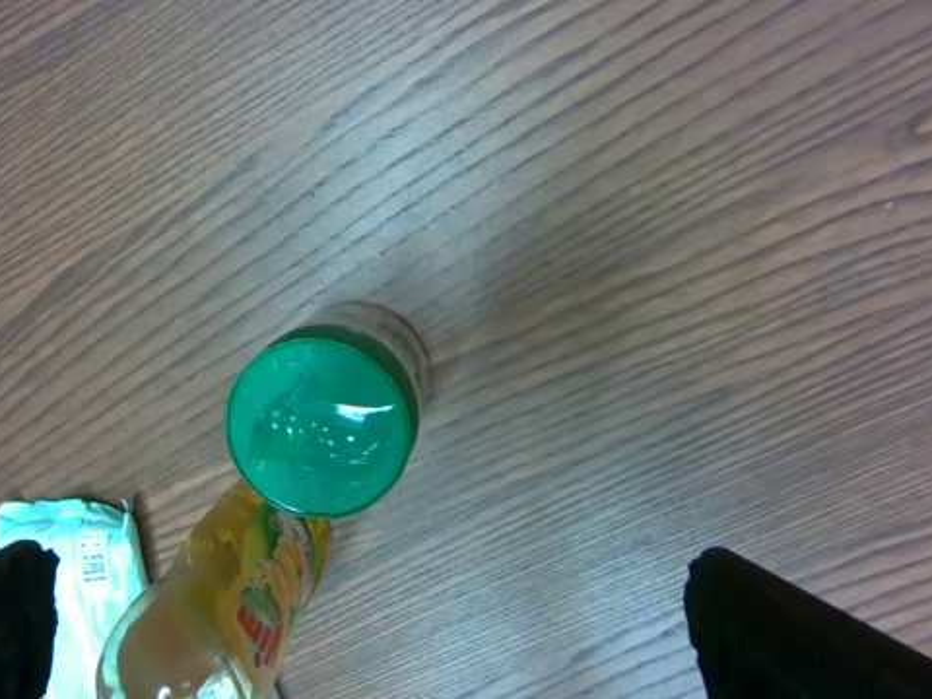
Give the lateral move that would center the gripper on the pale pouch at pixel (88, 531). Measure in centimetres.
14.8 centimetres left

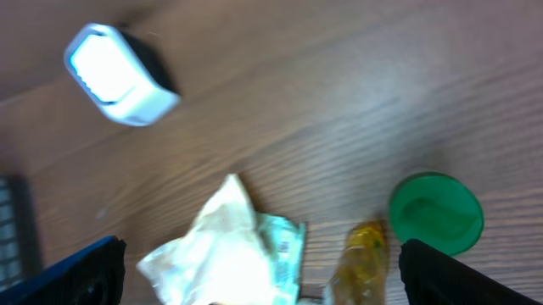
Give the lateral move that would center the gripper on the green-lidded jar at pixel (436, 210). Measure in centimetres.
13.0 centimetres right

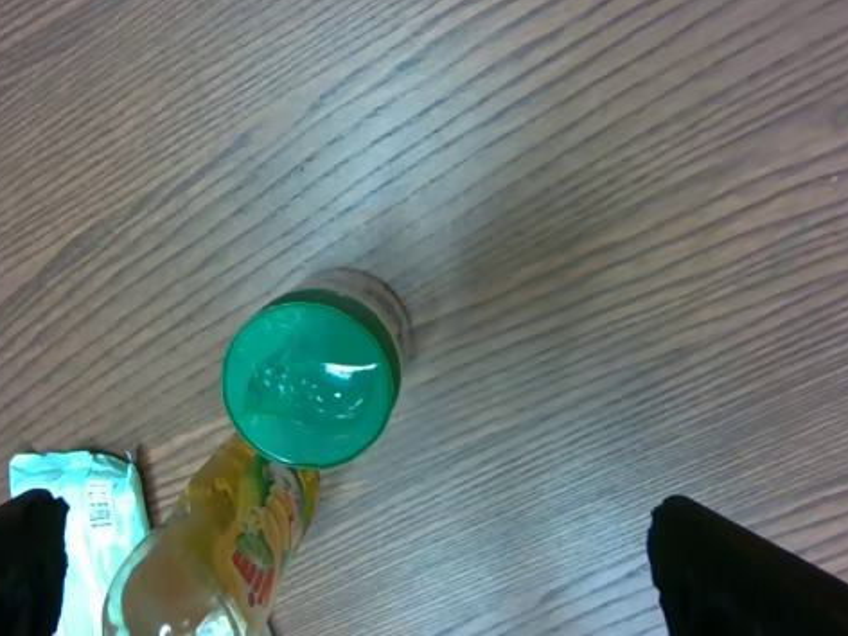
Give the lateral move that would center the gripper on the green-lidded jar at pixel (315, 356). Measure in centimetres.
2.1 centimetres left

